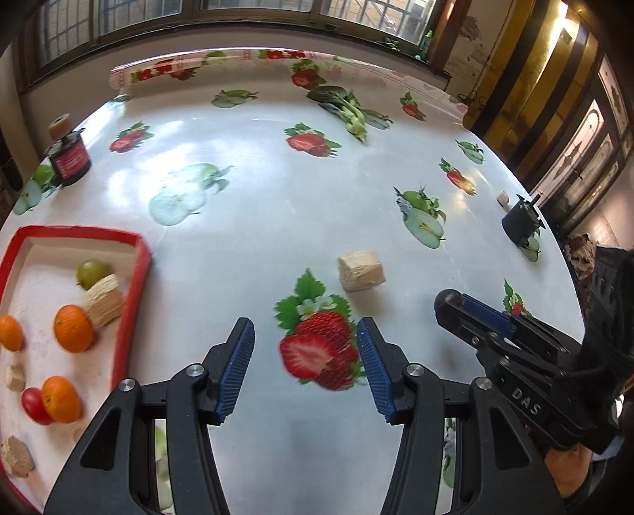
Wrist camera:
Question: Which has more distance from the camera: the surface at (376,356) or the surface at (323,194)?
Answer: The surface at (323,194)

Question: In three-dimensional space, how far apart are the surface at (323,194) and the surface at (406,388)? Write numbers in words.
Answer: Two hundred twelve millimetres

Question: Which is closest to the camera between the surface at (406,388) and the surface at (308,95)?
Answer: The surface at (406,388)

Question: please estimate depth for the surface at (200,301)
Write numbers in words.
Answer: One hundred sixty-seven millimetres

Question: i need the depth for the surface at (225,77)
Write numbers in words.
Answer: Three hundred seventy-seven millimetres

